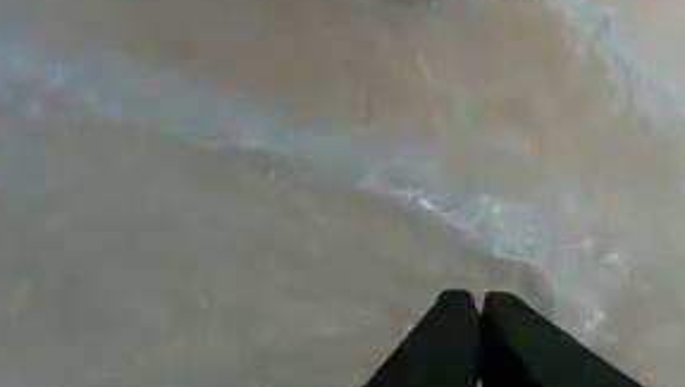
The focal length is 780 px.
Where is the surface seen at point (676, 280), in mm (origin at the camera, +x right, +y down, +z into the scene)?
(50, 13, 111)

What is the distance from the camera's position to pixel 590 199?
0.12m

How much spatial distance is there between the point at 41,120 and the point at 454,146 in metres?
0.07

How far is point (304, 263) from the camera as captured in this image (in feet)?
0.39

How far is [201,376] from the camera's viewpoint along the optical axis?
0.384 ft

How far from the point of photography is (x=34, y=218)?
0.13 metres

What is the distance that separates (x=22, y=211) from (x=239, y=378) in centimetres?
4.4

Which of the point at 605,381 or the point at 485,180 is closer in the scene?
the point at 605,381

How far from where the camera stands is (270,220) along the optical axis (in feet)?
0.40

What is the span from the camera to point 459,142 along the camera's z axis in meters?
0.12

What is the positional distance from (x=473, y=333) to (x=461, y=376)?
0.044 ft

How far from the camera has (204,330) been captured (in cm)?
11.9

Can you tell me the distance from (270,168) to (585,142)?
0.05 m

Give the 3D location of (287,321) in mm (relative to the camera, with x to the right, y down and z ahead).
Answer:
(-8, 19, 118)

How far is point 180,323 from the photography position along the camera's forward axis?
12.0 cm

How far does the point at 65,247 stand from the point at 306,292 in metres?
0.04

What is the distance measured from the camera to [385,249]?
0.12 meters

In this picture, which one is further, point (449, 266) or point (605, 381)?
point (449, 266)

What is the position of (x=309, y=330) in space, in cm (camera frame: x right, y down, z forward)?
(-0.5, 2.1, 11.7)

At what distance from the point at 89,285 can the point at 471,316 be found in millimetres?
61
